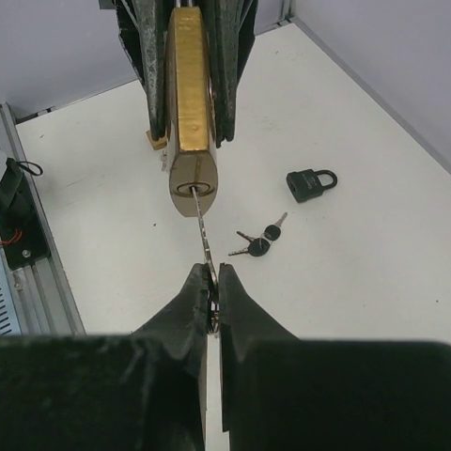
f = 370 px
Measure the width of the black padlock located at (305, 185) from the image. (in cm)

5 cm

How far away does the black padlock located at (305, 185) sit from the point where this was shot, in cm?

65 cm

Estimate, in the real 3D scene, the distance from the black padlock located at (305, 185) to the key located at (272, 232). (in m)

0.11 m

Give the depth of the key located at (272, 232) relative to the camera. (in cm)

63 cm

